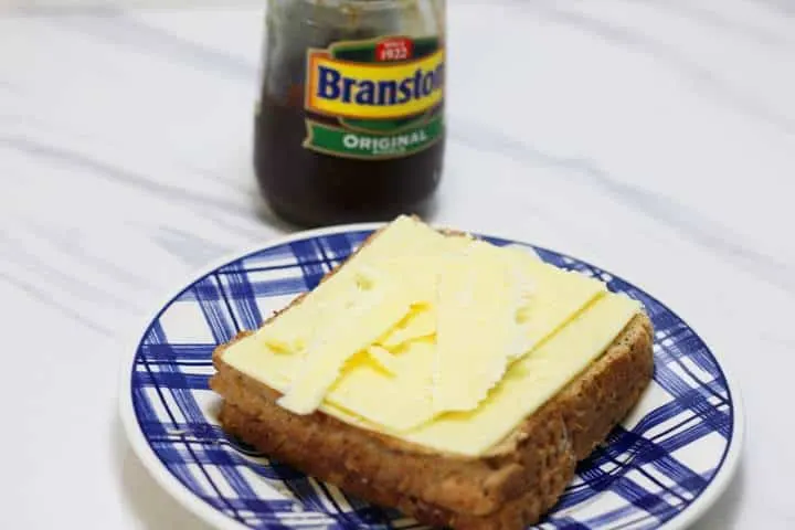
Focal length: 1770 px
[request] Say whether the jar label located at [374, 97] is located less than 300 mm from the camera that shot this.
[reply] Nope
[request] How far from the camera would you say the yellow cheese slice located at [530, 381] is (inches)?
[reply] Roughly 22 in from the viewpoint.
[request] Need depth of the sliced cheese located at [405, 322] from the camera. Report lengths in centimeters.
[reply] About 58 cm.
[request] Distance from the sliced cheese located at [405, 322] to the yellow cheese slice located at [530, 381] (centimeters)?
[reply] ~5 cm
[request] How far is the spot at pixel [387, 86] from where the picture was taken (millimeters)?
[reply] I'd say 682 mm.
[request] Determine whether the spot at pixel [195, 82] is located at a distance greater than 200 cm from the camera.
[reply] Nope
